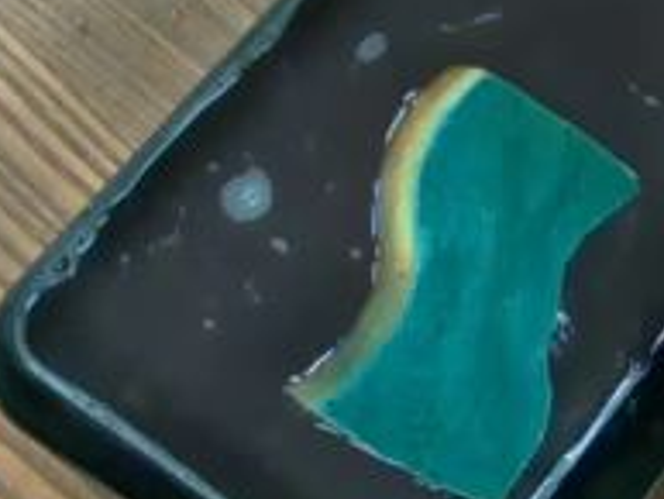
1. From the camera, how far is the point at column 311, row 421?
34.6 centimetres
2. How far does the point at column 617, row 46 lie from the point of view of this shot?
35.4 centimetres
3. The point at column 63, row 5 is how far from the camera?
31.5 centimetres
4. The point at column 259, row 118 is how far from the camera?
32.9 centimetres
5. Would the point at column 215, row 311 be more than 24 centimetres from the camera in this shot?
yes
